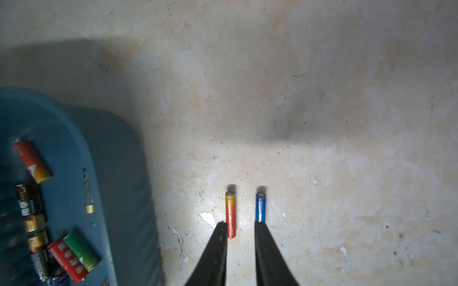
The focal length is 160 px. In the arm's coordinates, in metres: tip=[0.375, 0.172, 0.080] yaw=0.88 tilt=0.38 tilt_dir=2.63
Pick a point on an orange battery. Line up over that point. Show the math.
Orange battery: pixel (229, 195)
Spot straight below the gripper: (238, 188)
Gap right in the picture ≈ -0.007 m
Gap up in the picture ≈ -0.004 m
Picture right, in the arm's axes = (cos(yaw), sin(yaw)) = (cos(0.88), sin(0.88)) = (0.637, 0.771)
Picture up, in the arm's axes = (-sin(yaw), cos(yaw)) = (-0.771, 0.637)
Move = gap right * picture right + gap up * picture up = -0.007 * (0.637, 0.771) + (-0.004) * (-0.771, 0.637) = (-0.001, -0.008) m
Target = tip + move = (0.375, 0.172) + (-0.001, -0.008) = (0.374, 0.164) m
Length of the move = sqrt((-0.001)^2 + (-0.008)^2) = 0.008 m
Lined up before the move (within 0.02 m)? 0.008 < 0.02, so yes
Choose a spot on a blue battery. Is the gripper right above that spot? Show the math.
Blue battery: pixel (260, 196)
Spot straight below the gripper: (238, 188)
Gap right in the picture ≈ 0.022 m
Gap up in the picture ≈ -0.004 m
Picture right, in the arm's axes = (cos(yaw), sin(yaw)) = (cos(0.88), sin(0.88)) = (0.637, 0.771)
Picture up, in the arm's axes = (-sin(yaw), cos(yaw)) = (-0.771, 0.637)
Move = gap right * picture right + gap up * picture up = 0.022 * (0.637, 0.771) + (-0.004) * (-0.771, 0.637) = (0.017, 0.014) m
Target = tip + move = (0.375, 0.172) + (0.017, 0.014) = (0.392, 0.186) m
Length of the move = sqrt(0.017^2 + 0.014^2) = 0.022 m
Lined up (within 0.02 m)? 0.022 >= 0.02, so no
